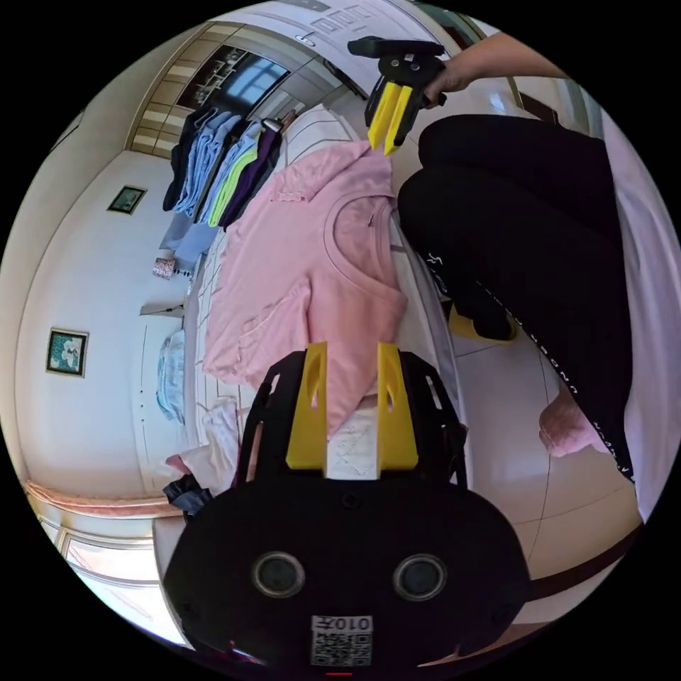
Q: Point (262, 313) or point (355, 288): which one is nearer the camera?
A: point (355, 288)
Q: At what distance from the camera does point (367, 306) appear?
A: 19.3 cm
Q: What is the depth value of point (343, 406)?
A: 18.2 cm
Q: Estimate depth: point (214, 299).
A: 58.0 cm
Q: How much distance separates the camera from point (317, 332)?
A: 20.9 cm
